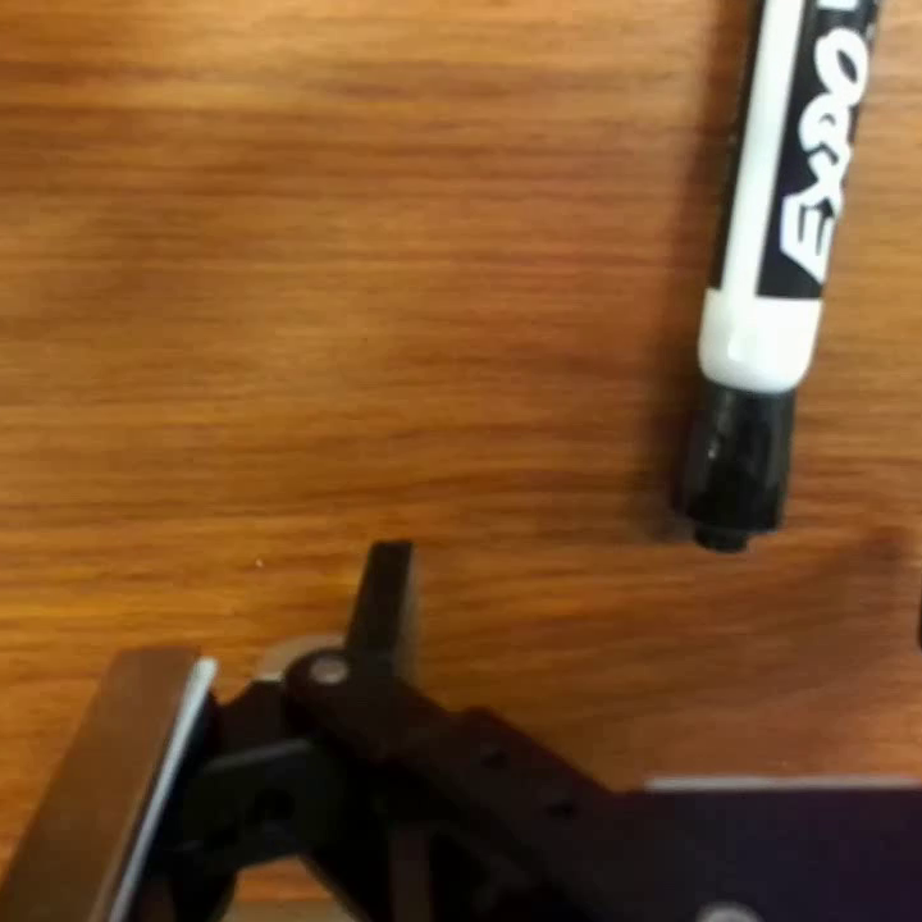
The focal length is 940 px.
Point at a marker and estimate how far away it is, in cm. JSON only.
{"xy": [774, 245], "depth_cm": 14.2}
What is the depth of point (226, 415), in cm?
16.0
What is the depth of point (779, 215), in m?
0.140
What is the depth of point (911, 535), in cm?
17.0
